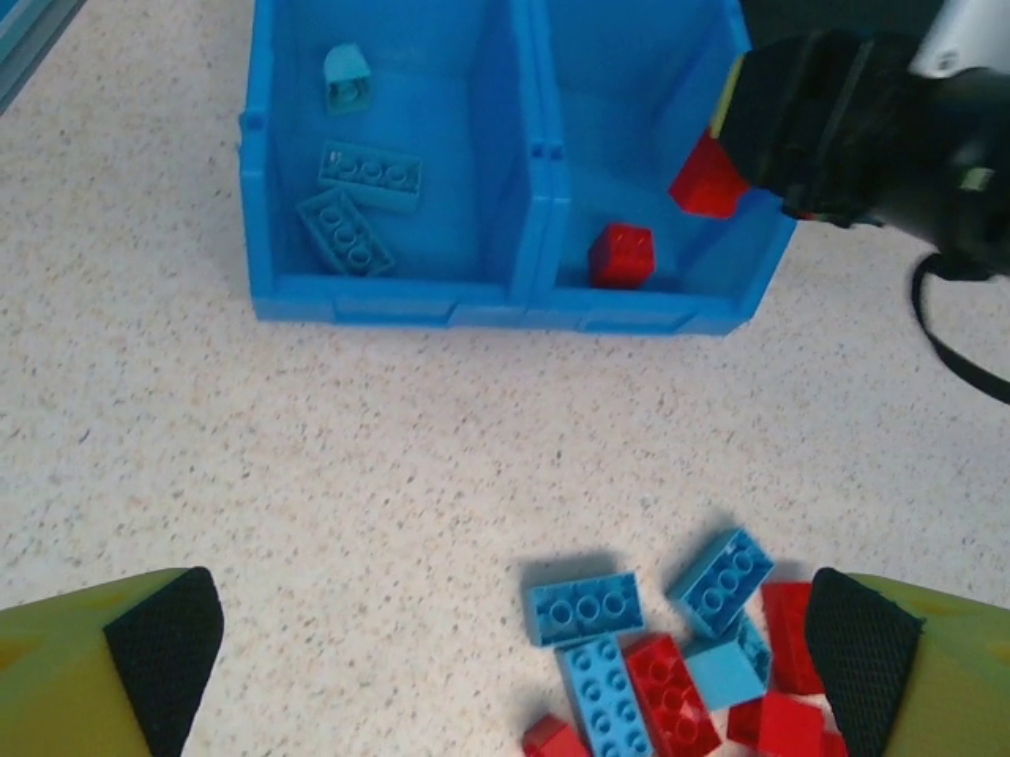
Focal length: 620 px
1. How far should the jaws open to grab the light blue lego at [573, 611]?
3.0 cm
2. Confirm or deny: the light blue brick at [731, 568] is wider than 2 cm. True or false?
true
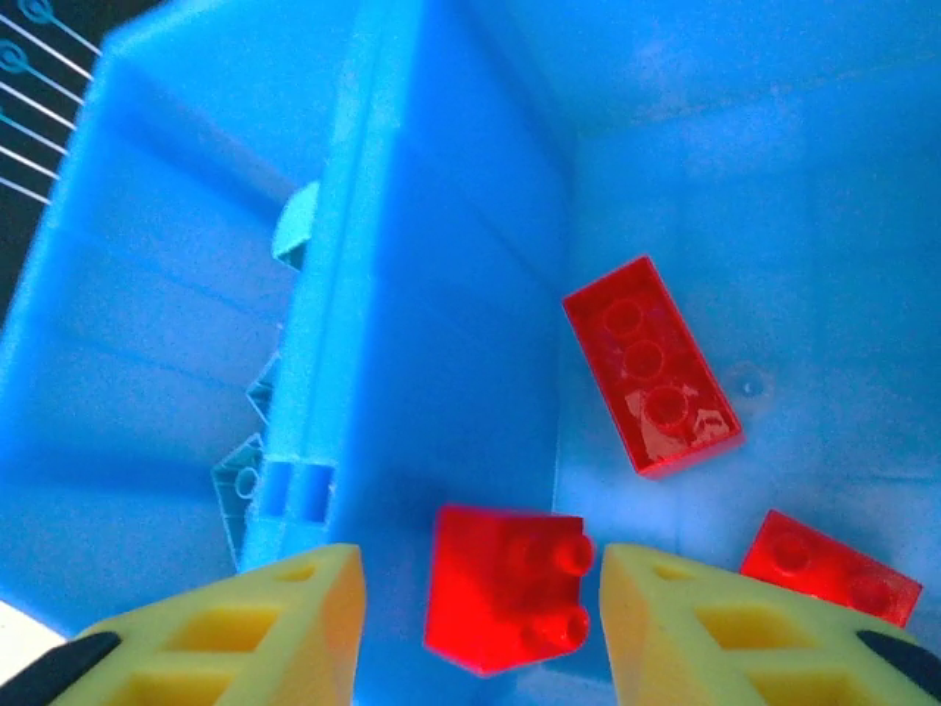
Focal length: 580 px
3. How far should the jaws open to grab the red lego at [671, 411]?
3.1 cm
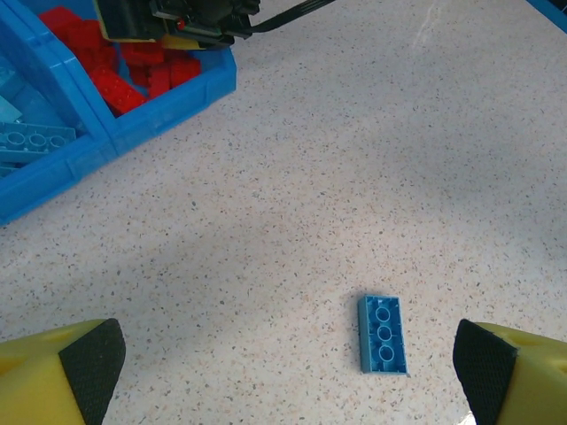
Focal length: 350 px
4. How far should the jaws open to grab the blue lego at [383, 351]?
3.6 cm
